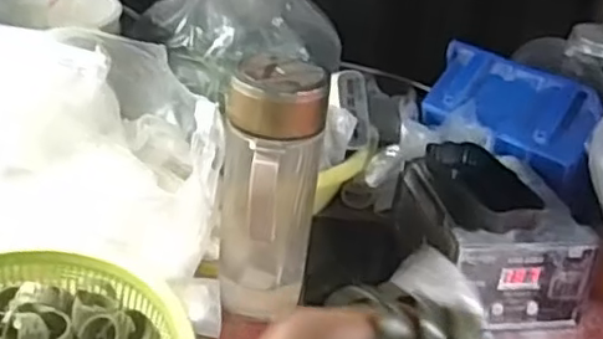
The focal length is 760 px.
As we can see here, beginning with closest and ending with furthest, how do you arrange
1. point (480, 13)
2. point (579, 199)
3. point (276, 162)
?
point (276, 162) < point (579, 199) < point (480, 13)

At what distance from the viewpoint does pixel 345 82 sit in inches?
25.81

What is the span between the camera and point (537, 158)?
26.00 inches

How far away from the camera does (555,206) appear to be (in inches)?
23.60

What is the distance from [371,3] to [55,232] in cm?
94.3

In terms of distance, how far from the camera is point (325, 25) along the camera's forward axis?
27.66 inches

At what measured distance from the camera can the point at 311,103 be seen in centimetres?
50.2

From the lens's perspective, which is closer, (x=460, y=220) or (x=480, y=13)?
(x=460, y=220)

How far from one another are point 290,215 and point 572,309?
0.772 feet

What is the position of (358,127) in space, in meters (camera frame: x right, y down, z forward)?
(0.049, -0.037, 0.661)

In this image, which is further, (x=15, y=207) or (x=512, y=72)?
(x=512, y=72)

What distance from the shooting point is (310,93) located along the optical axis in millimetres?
497

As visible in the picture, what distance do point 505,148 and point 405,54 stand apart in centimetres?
76.0

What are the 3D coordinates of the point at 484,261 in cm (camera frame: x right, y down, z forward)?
(13.1, 6.6, 54.9)

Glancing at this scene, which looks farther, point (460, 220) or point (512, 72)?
point (512, 72)

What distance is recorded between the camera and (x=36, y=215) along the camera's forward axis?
544mm

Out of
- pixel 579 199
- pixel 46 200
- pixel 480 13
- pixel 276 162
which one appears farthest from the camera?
pixel 480 13

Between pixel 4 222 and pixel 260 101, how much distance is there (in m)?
0.207

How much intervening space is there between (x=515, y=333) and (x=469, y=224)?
4.25 inches

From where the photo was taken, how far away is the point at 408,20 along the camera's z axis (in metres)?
1.382

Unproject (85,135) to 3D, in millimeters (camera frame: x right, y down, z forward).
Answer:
(-158, -25, 558)

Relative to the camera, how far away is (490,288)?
563 millimetres

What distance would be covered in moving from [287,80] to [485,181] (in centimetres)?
20.7
